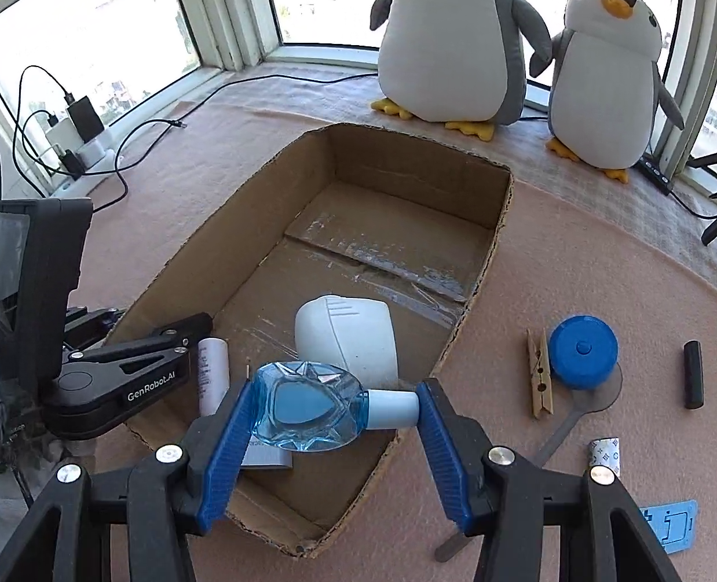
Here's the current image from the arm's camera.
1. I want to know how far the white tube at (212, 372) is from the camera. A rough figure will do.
20 centimetres.
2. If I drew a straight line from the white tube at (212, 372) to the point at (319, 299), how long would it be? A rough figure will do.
8 centimetres.
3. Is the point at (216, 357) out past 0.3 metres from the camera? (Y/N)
N.
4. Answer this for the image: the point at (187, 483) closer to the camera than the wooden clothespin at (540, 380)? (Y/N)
Y.
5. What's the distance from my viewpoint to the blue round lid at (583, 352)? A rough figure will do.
19 centimetres.
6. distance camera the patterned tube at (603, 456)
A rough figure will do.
16 centimetres.
